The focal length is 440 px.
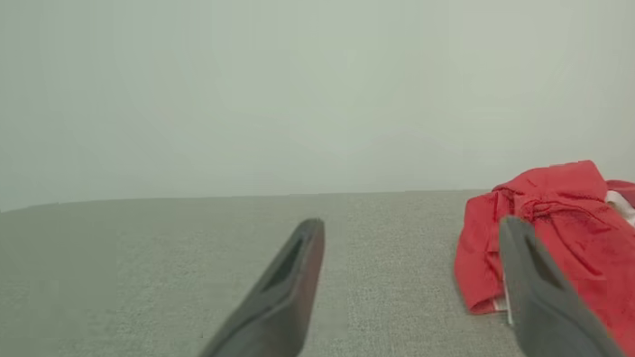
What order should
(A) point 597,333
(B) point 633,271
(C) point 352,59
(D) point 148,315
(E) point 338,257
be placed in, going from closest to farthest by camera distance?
1. (A) point 597,333
2. (B) point 633,271
3. (D) point 148,315
4. (E) point 338,257
5. (C) point 352,59

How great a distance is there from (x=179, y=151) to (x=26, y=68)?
0.657 ft

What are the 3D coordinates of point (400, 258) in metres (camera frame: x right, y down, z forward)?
(0.067, 0.065, 0.346)

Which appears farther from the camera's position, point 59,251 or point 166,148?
point 166,148

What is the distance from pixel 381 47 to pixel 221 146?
0.260 m

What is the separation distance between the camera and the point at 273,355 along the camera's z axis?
8.1cm

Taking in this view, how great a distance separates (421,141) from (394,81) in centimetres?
9.5

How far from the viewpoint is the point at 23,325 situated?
315mm

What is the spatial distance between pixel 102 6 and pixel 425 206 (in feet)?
1.516

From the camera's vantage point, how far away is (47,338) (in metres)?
0.299

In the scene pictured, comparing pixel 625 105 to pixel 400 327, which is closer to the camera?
pixel 400 327

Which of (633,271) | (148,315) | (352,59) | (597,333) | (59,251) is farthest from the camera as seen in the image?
(352,59)

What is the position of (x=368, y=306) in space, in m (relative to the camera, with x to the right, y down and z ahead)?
(0.035, 0.088, 0.292)

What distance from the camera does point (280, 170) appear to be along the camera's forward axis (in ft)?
2.169

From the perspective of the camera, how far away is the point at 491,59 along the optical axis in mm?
599

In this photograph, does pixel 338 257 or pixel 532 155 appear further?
pixel 532 155

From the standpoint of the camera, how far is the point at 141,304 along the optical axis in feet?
1.052

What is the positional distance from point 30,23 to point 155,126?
7.05 inches

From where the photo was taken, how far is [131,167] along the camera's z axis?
0.665 metres

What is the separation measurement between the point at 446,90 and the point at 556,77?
16.9 centimetres

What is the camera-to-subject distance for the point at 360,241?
376 millimetres

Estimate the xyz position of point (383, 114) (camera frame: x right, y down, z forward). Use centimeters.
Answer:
(9.6, -9.2, 62.9)

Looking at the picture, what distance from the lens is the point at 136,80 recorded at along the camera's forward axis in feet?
2.056
